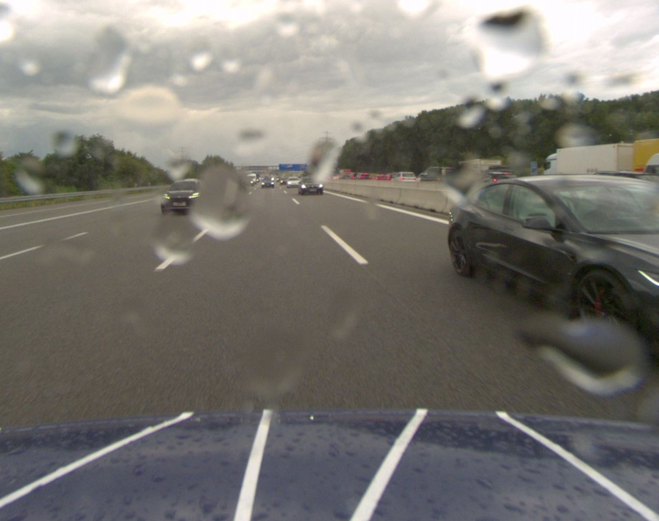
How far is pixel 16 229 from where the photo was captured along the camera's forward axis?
15372mm

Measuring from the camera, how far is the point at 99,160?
61.5 meters

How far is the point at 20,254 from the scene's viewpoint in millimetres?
10142

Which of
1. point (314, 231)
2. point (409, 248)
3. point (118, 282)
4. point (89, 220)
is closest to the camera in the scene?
point (118, 282)

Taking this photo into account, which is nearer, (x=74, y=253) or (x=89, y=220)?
(x=74, y=253)

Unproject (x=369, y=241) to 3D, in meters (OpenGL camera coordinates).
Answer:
(0.85, 0.48, -11.20)

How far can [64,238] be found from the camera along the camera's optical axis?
506 inches

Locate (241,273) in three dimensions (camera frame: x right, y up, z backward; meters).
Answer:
(-1.57, -0.22, -7.88)

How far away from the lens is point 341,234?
41.4 feet

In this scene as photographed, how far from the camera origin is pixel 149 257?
9.55m

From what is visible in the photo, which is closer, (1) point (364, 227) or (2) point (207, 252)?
(2) point (207, 252)

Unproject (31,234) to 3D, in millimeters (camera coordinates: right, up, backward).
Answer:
(-9753, 752, -13723)

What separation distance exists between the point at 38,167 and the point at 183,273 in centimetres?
5377

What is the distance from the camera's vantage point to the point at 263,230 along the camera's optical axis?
1389cm

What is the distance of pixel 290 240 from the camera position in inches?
455

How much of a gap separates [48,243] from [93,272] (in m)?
5.05

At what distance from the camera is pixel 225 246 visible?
10916 millimetres

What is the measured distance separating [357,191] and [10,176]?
118 feet

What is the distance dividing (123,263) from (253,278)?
3.20 meters

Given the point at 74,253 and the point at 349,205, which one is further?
the point at 349,205

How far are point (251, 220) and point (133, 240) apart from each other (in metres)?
5.39

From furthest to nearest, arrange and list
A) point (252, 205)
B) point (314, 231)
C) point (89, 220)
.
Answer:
1. point (252, 205)
2. point (89, 220)
3. point (314, 231)

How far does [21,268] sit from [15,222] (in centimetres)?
1213
